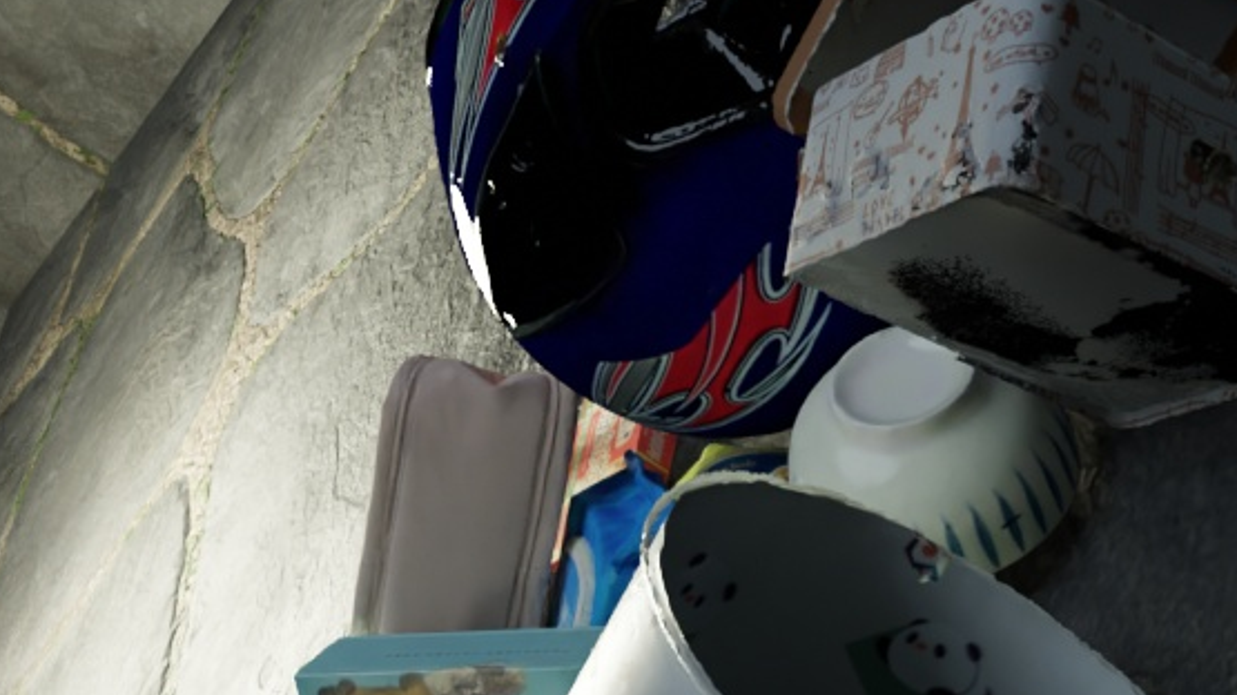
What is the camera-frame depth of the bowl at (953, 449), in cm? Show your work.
Opposite edges: (813, 387), (1072, 506)
Actual size across the line of sight ≈ 11.3 cm
Size in pixels = sqrt((1072 - 813)^2 + (506 - 387)^2) = 285 px
Focal length ≈ 2050 px
Distance = focal length * actual size / size in pixels = 2050 * 11.3 / 285 = 81.3 cm
